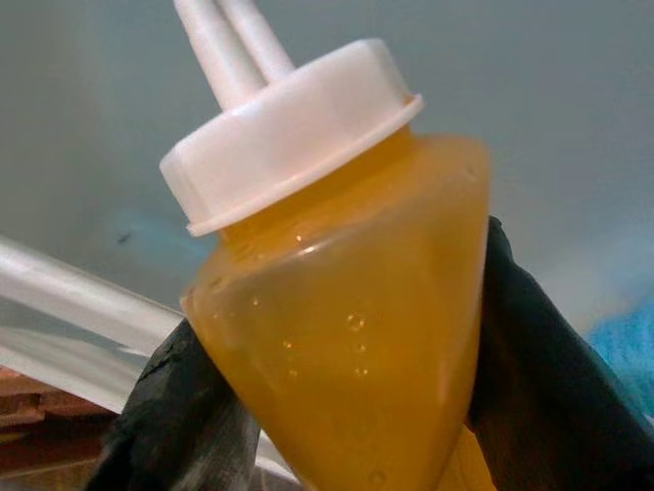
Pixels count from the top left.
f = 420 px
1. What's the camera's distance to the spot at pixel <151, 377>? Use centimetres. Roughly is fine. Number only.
6
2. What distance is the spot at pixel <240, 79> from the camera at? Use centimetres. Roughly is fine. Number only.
6
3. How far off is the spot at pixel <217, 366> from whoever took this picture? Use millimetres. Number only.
60
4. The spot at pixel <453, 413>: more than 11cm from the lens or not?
Nope
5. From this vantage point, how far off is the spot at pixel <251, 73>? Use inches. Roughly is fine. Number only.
2
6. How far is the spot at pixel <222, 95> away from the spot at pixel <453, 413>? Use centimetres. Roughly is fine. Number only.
6
